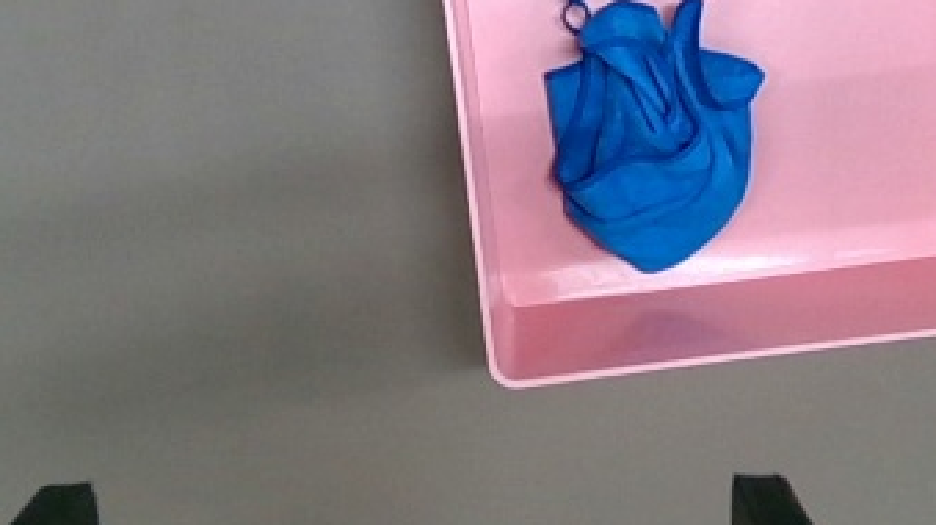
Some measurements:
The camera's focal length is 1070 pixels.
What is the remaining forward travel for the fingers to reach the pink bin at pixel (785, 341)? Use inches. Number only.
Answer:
15.5
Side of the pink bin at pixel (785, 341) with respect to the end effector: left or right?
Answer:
right
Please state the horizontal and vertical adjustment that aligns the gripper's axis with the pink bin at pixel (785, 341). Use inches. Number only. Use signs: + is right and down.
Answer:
(6.8, 4.3)
